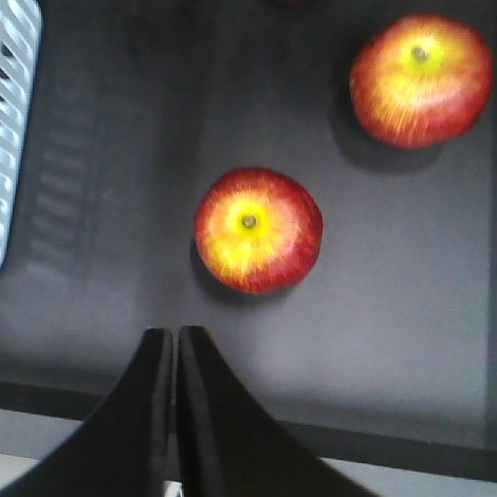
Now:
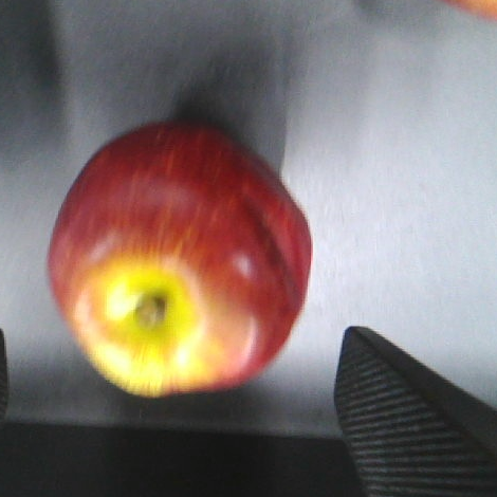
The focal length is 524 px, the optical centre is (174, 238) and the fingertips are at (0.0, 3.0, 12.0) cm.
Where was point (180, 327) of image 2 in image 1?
[261, 230]
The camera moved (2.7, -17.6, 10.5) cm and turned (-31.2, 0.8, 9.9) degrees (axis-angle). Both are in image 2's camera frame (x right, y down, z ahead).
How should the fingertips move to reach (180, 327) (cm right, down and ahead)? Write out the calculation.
In image 1: (261, 230)
Lens distortion: small
With the camera's turn undone = (261, 230) rotated by (31.2, -0.8, -9.9) degrees = (238, -107)
Shift in y = -107 - 327 = -434 px
Pixels from centre = -107 - 238 = -345 px
Depth = (focal length * move down - pixels from centre * move ahead) / shift = (524 * (-17.6) - (-345) * 10.5) / (-434) = (-9222.4 - (-3622.5)) / (-434) = -5599.9 / (-434) = 12.9 cm
Right of the camera = (x - centre x) * depth / focal length = (180 - 174) * 12.9 / 524 = 0.1 cm
Down from the camera = (y - centre y) * depth / focal length = (327 - 238) * 12.9 / 524 = 2.2 cm
From the fingertips = (right, down, depth) - fingertips = (0.1, 2.2, 12.9) - (0.0, 3.0, 12.0) = (0.1, -0.8, 0.9) cm
Is that point where the fingertips would close? maybe
